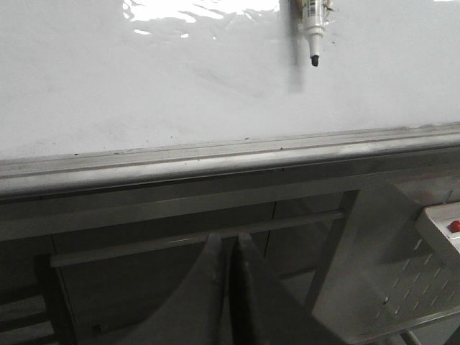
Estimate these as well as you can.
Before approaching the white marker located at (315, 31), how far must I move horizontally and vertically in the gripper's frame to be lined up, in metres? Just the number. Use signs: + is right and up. (0.064, 0.067)
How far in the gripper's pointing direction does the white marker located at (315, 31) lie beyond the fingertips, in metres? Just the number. 0.175
